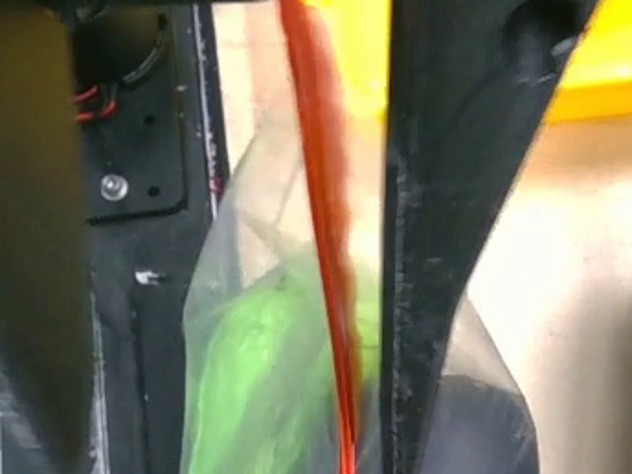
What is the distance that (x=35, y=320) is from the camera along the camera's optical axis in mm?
121

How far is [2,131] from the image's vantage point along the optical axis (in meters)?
0.114

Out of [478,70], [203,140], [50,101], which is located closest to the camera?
[478,70]

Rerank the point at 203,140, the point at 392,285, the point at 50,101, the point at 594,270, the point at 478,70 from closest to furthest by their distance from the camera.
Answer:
1. the point at 478,70
2. the point at 392,285
3. the point at 50,101
4. the point at 594,270
5. the point at 203,140

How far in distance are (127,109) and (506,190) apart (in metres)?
0.369

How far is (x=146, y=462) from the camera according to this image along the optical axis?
37.2cm

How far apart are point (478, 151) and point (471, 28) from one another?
15mm

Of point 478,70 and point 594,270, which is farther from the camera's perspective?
point 594,270

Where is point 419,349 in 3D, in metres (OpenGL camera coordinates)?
(0.014, -0.015, -0.106)

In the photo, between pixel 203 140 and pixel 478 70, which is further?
pixel 203 140

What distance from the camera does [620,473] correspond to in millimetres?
357

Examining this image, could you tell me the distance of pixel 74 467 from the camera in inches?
5.13

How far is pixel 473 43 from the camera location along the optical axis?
0.076m

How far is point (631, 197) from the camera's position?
1.322ft

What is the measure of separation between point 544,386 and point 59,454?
29.3cm

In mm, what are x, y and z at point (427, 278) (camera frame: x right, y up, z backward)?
(14, -5, -98)

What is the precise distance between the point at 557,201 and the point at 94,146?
24.1 cm

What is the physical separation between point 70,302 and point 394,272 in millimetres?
61

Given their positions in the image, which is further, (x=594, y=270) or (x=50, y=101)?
(x=594, y=270)

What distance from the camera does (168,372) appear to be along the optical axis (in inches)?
15.25

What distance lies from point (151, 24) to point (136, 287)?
0.446ft

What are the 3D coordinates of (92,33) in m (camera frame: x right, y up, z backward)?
(-0.106, 0.096, -0.400)

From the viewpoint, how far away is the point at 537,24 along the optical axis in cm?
7.6
